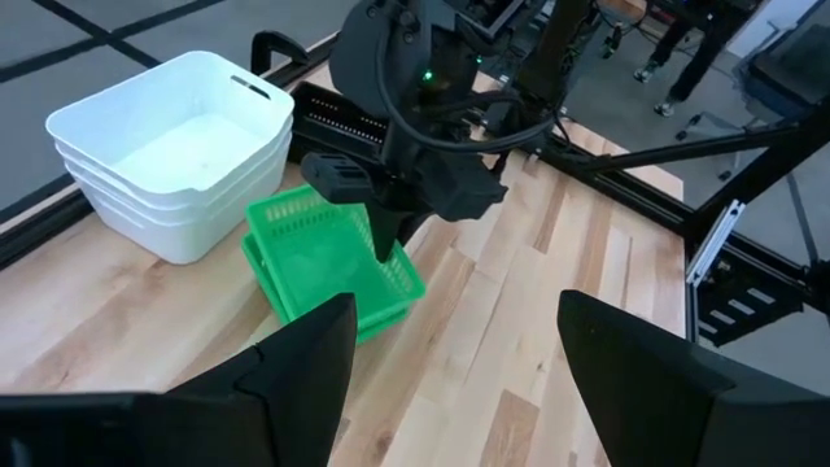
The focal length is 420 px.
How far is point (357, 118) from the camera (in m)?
0.617
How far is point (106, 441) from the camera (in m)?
0.037
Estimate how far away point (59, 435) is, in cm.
3.7
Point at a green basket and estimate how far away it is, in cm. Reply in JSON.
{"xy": [306, 244], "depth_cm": 47.8}
